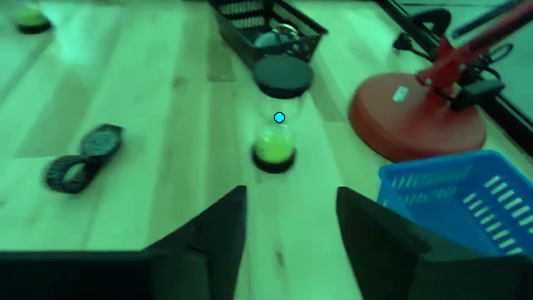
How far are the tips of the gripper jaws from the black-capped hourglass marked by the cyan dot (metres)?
Around 0.121 m
